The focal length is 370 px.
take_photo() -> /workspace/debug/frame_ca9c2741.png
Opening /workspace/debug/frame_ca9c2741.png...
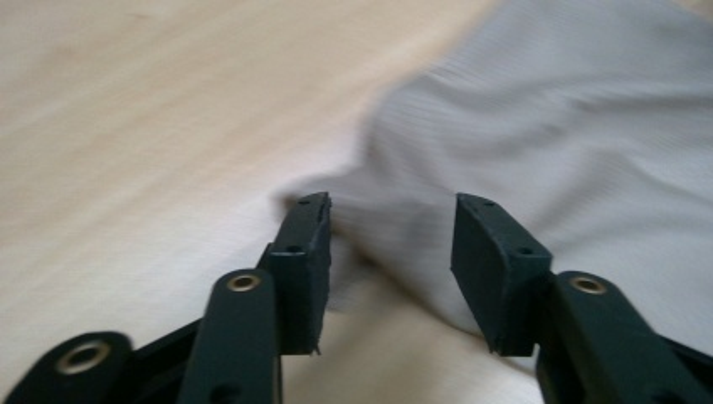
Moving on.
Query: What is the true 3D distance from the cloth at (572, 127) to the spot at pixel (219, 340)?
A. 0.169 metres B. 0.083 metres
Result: A. 0.169 metres
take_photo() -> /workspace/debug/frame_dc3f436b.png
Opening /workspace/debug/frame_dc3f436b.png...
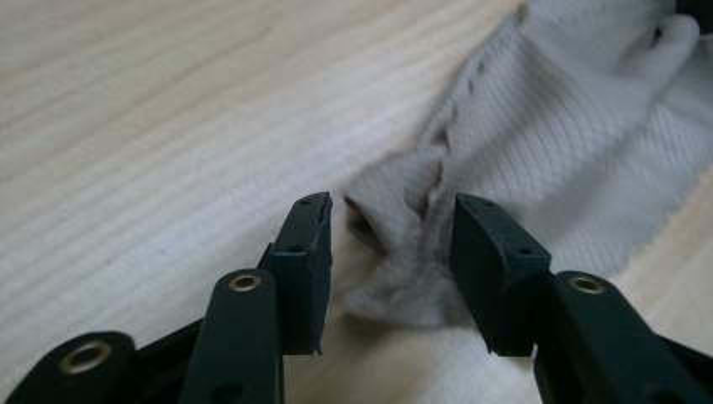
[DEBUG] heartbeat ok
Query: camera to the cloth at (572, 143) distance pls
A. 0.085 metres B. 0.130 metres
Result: B. 0.130 metres
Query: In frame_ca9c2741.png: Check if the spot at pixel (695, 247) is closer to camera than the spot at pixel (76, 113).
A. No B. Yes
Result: B. Yes
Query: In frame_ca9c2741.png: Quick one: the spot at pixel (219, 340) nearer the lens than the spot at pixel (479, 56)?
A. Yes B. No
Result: A. Yes
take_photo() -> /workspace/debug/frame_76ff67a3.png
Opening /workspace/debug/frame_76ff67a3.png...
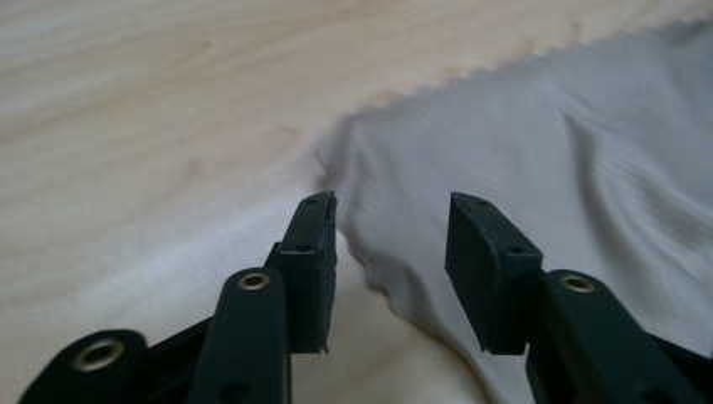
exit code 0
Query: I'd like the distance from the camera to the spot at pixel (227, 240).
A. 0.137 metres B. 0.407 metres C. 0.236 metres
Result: A. 0.137 metres
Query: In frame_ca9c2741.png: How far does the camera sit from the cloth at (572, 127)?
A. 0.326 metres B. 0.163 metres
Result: B. 0.163 metres
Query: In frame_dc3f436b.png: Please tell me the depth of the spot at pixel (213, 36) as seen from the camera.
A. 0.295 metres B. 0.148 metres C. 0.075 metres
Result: B. 0.148 metres
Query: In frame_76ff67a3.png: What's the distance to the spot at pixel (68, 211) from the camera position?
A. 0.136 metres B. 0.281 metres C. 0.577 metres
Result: A. 0.136 metres
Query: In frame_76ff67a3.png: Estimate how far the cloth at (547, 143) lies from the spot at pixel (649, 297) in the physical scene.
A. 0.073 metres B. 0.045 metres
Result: A. 0.073 metres
